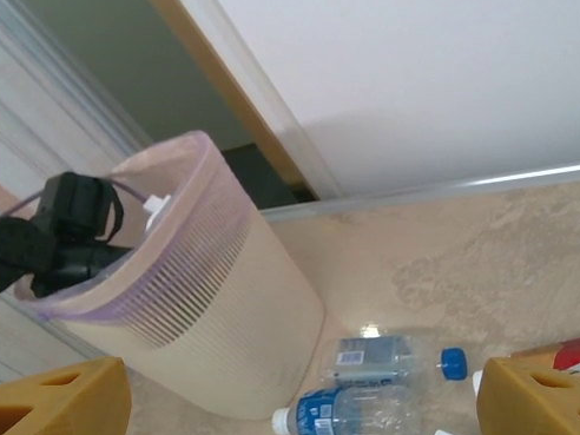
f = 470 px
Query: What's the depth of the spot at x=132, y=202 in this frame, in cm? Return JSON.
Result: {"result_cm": 66.9}
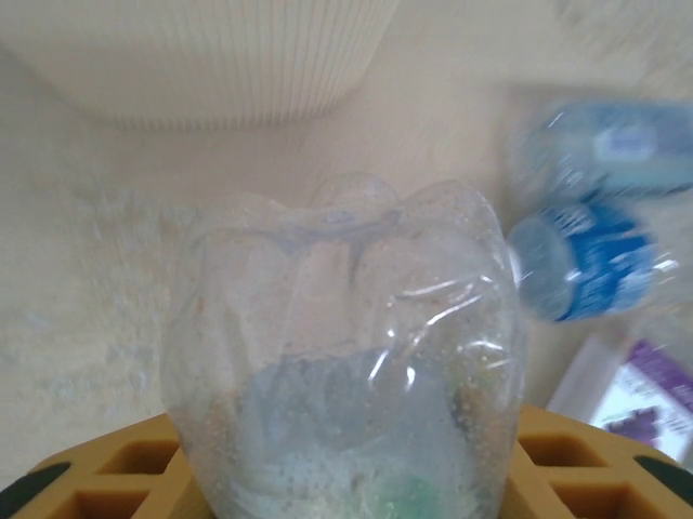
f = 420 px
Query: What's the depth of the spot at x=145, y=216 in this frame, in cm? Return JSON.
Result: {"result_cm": 24.1}
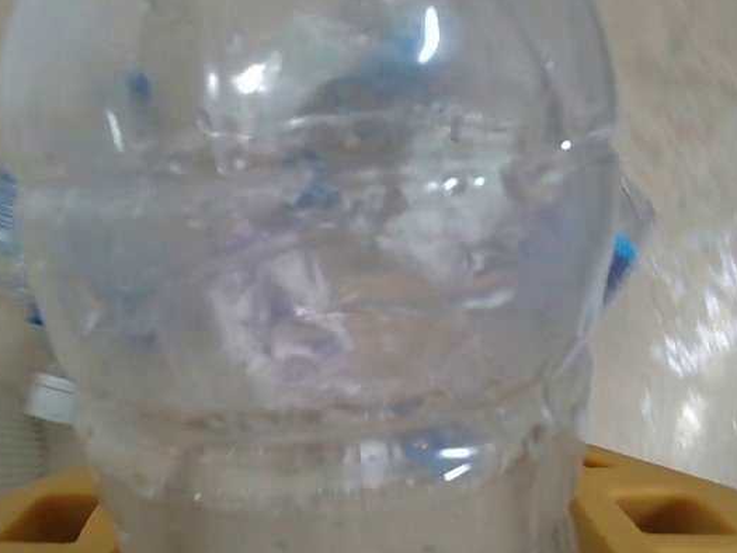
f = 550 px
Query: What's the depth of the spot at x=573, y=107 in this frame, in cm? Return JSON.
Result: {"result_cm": 45.2}
